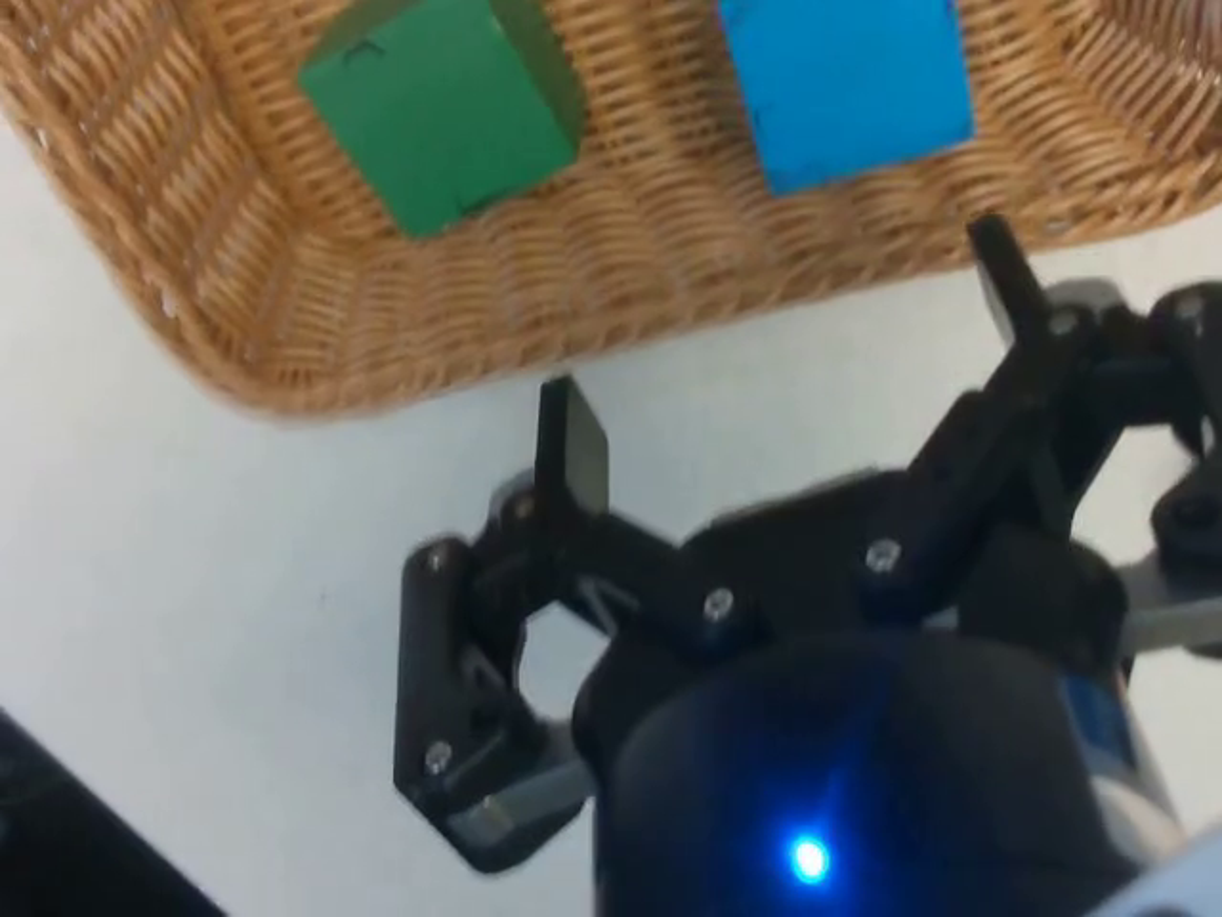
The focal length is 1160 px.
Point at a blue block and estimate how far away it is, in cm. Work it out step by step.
Pixel: (844, 79)
Opposite edges: (743, 98), (964, 57)
Size in pixels = sqrt((964 - 743)**2 + (98 - 57)**2) = 225 px
Physical size ~ 3.5 cm
Distance = focal length * physical size / size in pixels = 1160 * 3.5 / 225 = 18.0 cm
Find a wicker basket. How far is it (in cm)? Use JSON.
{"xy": [287, 289], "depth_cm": 34.4}
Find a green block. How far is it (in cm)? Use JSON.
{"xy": [443, 104], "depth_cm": 27.9}
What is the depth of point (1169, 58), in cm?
28.7
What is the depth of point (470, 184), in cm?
29.0
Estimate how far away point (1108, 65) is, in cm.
30.5
